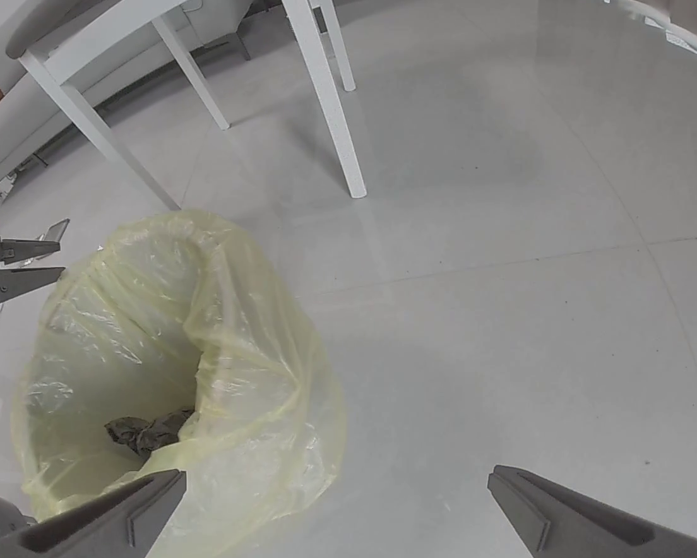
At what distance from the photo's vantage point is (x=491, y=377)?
1.126 ft

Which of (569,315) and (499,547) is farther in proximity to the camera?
(569,315)

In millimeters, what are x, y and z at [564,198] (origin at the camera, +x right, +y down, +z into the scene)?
(323, -126, 440)

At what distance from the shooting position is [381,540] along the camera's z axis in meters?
0.279

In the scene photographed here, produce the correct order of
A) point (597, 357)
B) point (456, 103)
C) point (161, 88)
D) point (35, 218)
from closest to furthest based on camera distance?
point (597, 357)
point (456, 103)
point (35, 218)
point (161, 88)

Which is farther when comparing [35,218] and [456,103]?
[35,218]

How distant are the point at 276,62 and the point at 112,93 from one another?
68.6 centimetres

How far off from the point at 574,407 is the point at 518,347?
94 millimetres

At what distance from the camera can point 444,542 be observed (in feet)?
0.867

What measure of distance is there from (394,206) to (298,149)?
271mm

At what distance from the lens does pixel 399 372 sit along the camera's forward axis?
14.65 inches

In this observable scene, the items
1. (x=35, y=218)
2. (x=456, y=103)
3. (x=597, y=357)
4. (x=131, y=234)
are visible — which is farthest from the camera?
(x=35, y=218)

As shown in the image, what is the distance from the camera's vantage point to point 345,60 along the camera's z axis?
66.6cm

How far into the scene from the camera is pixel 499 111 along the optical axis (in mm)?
572

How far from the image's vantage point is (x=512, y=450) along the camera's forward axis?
0.976 feet

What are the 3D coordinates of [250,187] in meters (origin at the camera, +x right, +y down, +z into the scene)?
(-0.192, -0.183, 0.624)

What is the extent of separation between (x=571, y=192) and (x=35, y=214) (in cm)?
171.2

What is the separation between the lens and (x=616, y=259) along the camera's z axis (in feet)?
1.221

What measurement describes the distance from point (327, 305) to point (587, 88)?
0.713 meters

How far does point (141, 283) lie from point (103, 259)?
42mm

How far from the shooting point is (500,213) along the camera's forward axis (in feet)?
1.484

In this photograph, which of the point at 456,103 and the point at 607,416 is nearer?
the point at 607,416

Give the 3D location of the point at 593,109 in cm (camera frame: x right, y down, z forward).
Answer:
(48.3, -34.3, 52.7)
